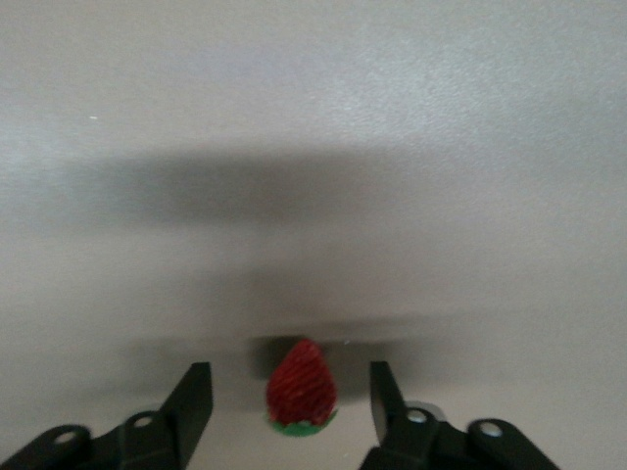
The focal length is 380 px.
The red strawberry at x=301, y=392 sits 1.6cm from the gripper's fingertips.
